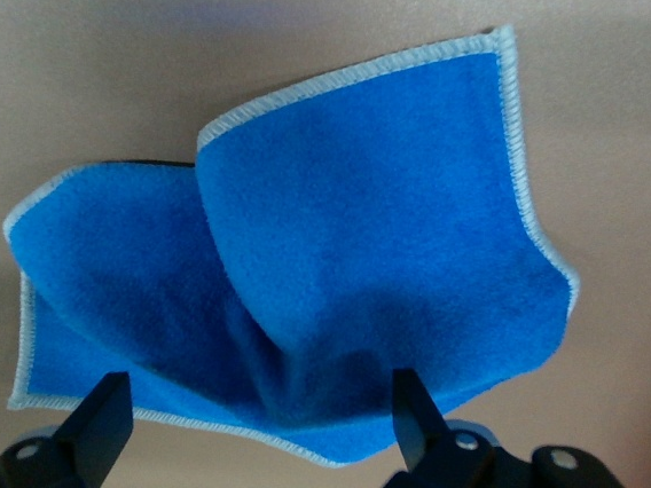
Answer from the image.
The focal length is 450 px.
Query: how far is the cloth near column 359, row 259 off the gripper centerline, left or right, in inches?
Result: For the cloth near column 359, row 259: 1.3 inches right.
Query: camera to the cloth near column 359, row 259 distance pls
[inches]
Result: 6.0 inches, roughly.
